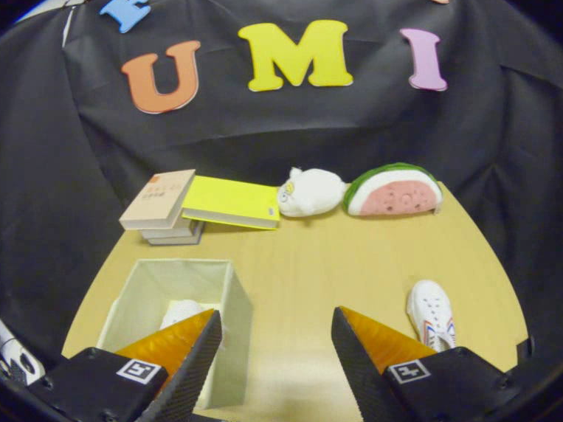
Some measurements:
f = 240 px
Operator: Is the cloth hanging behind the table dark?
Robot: Yes, it's black.
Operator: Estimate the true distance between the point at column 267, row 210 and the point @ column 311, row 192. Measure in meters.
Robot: They're about 0.129 m apart.
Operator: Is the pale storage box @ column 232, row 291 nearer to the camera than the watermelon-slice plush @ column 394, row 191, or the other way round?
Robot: The pale storage box is closest.
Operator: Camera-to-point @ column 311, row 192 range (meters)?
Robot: Approximately 0.610 m.
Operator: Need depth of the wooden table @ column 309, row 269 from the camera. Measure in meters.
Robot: 0.510 m from the camera.
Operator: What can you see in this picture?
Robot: There are books, a white plush toy, a watermelon-slice plush, a white shoe, an open box, a table, colourful letters on a dark cloth and a gripper.
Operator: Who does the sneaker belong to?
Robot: I can't tell from the photo who owns the sneaker.
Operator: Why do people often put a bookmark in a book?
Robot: It helps them find the page where they stopped reading.
